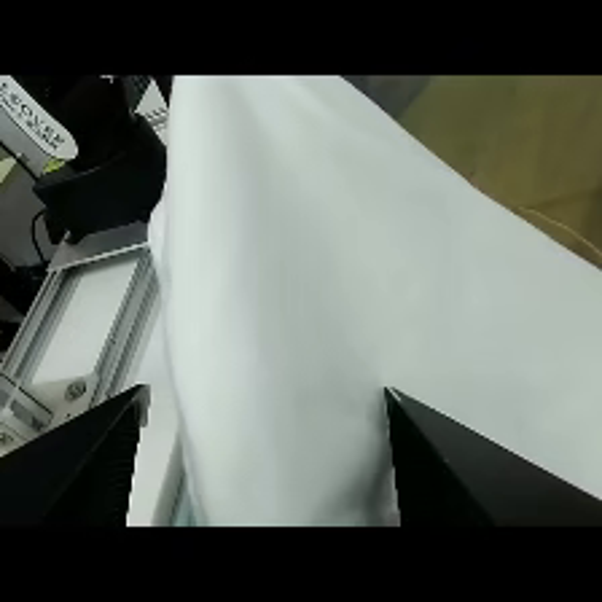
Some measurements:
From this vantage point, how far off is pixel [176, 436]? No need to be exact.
approx. 46 centimetres
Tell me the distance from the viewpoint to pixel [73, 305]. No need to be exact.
approx. 66 centimetres
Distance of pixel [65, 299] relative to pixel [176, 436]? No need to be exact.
approx. 28 centimetres
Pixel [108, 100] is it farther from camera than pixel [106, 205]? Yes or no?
no
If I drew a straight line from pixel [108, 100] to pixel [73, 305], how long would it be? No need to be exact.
approx. 22 centimetres
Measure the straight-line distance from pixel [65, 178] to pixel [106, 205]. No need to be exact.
approx. 5 centimetres
